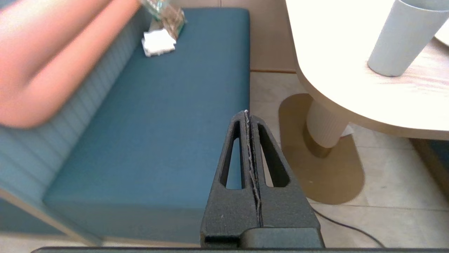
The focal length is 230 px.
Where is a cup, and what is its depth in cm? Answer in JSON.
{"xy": [400, 38], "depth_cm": 35.2}
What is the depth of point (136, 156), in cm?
68.1
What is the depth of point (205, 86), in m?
0.890
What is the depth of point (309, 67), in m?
0.422
